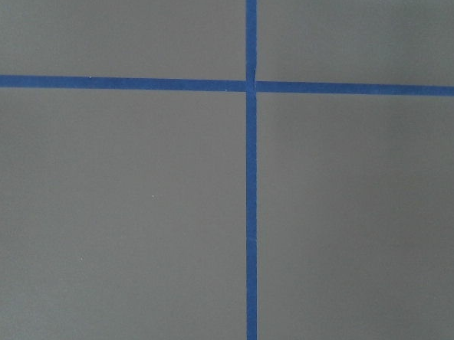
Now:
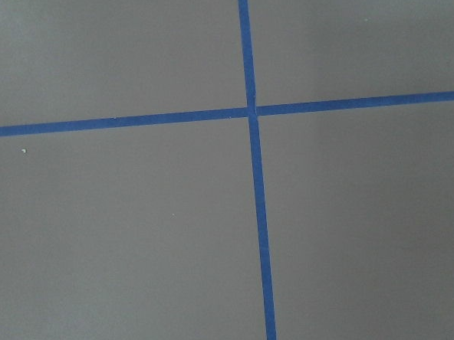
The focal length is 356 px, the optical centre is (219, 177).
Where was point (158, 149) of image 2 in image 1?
[140, 119]
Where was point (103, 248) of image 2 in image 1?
[66, 231]
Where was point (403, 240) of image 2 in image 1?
[394, 237]
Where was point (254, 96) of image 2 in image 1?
[254, 68]
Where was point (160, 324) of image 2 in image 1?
[129, 319]
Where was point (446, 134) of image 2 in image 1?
[446, 130]
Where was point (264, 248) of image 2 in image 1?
[252, 239]
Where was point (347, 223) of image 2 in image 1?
[340, 217]
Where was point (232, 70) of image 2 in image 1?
[232, 37]
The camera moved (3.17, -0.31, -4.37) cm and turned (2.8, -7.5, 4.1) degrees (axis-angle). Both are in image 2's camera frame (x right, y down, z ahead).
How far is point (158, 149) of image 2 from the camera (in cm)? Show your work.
Match in image 1: (140, 119)
Lens distortion: small
With the camera's turn undone = (140, 119) rotated by (-2.8, 7.5, -4.1) degrees = (185, 142)
Shift in x = 185 - 158 = 27 px
Pixels from centre = 185 - 219 = -34 px
Depth = (focal length × move right - pixels from centre × move ahead) / shift = (356 × 3.17 - (-34) × (-4.37)) / 27 = (1128.52 - 148.58) / 27 = 979.94 / 27 = 36.3 cm
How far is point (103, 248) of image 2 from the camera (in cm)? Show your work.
Match in image 1: (66, 231)
Lens distortion: small
With the camera's turn undone = (66, 231) rotated by (-2.8, 7.5, -4.1) degrees = (122, 255)
Shift in x = 122 - 103 = 19 px
Pixels from centre = 122 - 219 = -97 px
Depth = (focal length × move right - pixels from centre × move ahead) / shift = (356 × 3.17 - (-97) × (-4.37)) / 19 = (1128.52 - 423.89) / 19 = 704.63 / 19 = 37.1 cm
